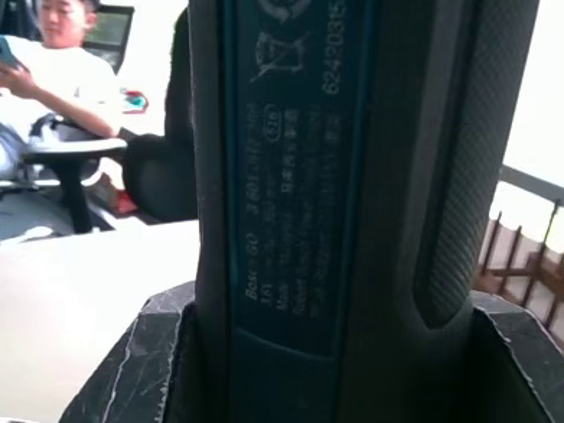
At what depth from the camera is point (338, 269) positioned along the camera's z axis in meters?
0.060

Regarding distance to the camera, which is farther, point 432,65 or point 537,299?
point 537,299

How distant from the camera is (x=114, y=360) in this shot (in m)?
0.069

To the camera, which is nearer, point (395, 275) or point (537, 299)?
point (395, 275)

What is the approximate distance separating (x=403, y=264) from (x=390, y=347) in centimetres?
1.1

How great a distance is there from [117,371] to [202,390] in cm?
1.7

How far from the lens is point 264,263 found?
2.46 inches

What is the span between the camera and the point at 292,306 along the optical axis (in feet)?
0.207

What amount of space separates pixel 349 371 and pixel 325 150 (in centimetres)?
2.6

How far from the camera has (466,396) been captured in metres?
0.078

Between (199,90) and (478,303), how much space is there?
0.047 meters

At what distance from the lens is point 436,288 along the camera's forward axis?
0.063 m

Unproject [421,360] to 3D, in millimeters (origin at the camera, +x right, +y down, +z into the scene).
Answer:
(17, 18, 67)

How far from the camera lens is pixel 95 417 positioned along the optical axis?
6.0cm

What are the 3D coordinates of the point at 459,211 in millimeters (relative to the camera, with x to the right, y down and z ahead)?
(19, 0, 60)

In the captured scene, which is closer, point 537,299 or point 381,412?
point 381,412

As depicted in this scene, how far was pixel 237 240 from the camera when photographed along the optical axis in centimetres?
6.3

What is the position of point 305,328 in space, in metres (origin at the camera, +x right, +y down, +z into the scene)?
(0.003, 0.013, 0.064)

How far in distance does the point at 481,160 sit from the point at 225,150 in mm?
27

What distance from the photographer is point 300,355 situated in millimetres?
65
